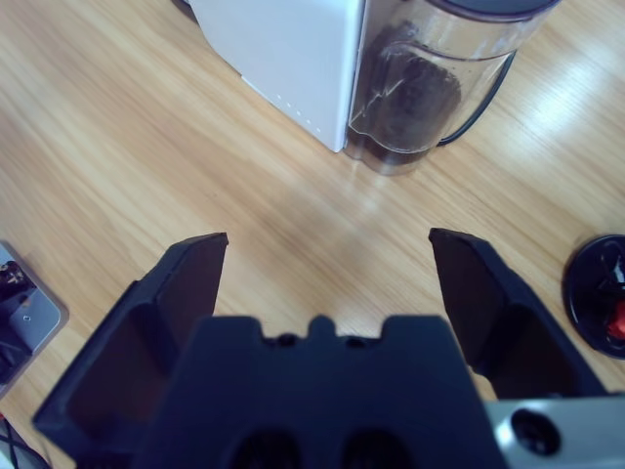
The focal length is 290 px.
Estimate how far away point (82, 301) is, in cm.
25.6
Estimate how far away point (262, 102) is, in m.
0.285
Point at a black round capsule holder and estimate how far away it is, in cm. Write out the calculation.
Location: (597, 294)
Edges: (593, 238), (593, 348)
Span in pixels = 348 − 238 = 110 px
Real span ≈ 9.7 cm
Distance = focal length × real span / span in pixels = 290 × 9.7 / 110 = 25.6 cm
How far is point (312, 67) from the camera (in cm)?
18.9
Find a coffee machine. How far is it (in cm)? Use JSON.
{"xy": [283, 48], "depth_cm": 19.5}
